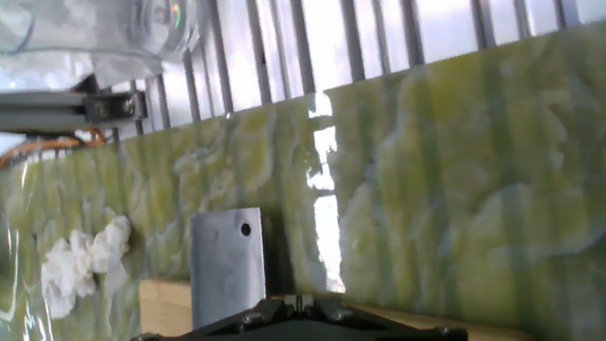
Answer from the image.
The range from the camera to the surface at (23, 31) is 44.9 centimeters.
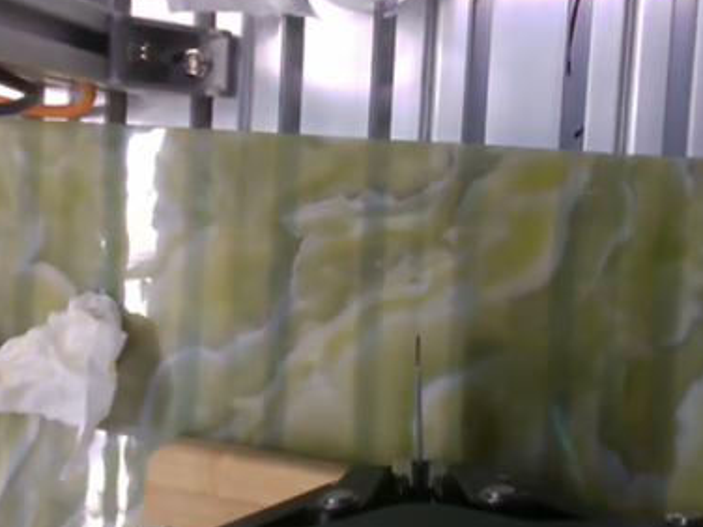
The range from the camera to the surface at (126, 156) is 38.3 centimeters.
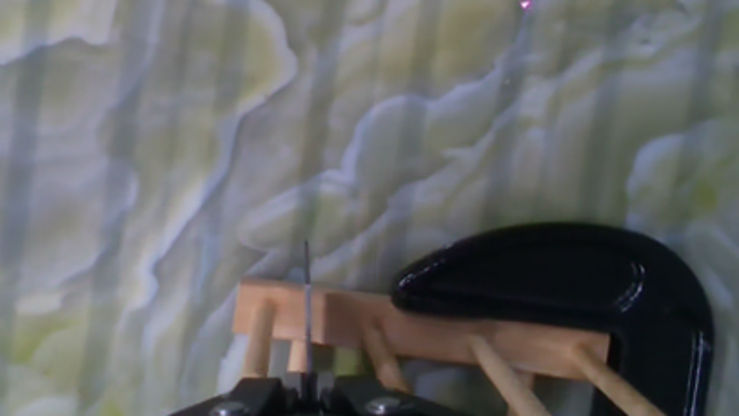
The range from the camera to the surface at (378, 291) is 35.5 centimeters.
